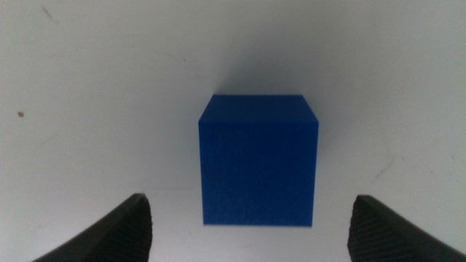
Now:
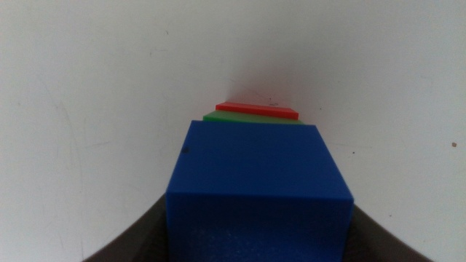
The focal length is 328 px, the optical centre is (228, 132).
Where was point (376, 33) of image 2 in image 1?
out of view
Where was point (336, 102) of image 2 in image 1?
out of view
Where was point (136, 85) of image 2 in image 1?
out of view
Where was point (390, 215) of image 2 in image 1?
out of view
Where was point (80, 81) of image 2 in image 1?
out of view
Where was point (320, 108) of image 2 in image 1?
out of view
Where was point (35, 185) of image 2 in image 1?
out of view
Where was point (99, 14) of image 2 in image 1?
out of view
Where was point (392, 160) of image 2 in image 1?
out of view
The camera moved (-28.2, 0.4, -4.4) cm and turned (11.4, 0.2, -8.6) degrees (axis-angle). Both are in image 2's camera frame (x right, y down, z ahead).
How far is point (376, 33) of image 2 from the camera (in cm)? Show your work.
In image 1: out of view, so can't triangulate
Depth ≈ 23.3 cm
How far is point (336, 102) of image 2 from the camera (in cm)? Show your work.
In image 1: out of view, so can't triangulate
Depth ≈ 23.8 cm
